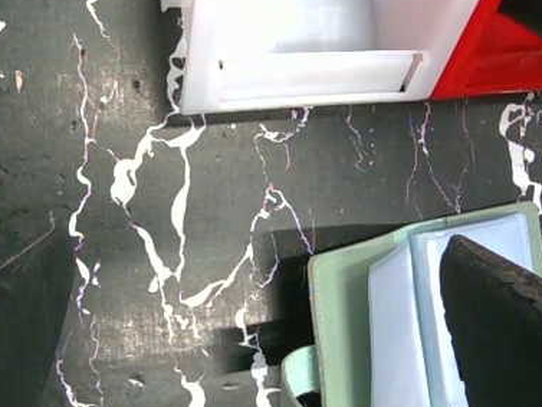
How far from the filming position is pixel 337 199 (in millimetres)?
317

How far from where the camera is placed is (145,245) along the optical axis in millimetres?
287

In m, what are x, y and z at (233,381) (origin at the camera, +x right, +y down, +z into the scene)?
(-0.018, 0.085, 0.303)

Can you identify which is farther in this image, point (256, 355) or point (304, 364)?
point (256, 355)

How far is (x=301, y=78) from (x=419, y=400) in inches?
6.94

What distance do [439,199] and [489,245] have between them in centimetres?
3.6

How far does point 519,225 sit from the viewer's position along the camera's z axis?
1.120ft

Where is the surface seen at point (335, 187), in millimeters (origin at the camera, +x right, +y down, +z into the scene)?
(33, -8, 317)

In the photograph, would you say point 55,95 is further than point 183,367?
No

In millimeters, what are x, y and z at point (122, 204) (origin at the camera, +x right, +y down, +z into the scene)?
(-67, 0, 283)

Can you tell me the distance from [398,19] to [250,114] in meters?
0.085

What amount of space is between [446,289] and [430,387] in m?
0.202

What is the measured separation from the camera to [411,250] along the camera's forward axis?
0.321 m

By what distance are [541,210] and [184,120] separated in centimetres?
21.2

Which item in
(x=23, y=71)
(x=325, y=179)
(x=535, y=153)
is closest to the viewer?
(x=23, y=71)

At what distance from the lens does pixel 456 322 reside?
13.9cm

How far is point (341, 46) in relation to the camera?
1.025ft

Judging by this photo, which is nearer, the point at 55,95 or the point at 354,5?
the point at 55,95

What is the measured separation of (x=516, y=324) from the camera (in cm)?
10.6

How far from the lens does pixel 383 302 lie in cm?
29.2

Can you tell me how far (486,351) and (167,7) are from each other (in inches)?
8.66

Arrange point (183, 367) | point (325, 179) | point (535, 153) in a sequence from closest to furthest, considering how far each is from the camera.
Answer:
point (183, 367), point (325, 179), point (535, 153)

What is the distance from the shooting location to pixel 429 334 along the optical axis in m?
0.324
